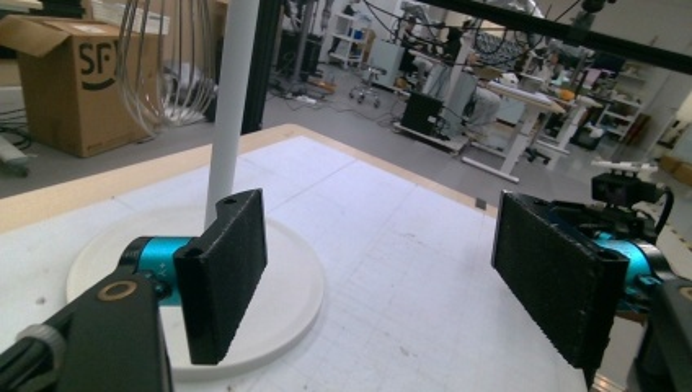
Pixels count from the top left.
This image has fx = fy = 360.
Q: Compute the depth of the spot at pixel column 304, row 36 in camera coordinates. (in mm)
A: 3433 mm
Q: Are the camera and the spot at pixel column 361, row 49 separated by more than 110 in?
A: Yes
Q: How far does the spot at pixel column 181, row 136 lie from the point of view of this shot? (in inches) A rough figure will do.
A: 82 in
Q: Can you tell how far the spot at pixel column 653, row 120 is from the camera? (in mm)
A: 4622 mm
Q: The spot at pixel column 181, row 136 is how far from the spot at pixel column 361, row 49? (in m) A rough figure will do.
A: 3.56 m
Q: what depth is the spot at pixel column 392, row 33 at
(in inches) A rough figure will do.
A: 195 in
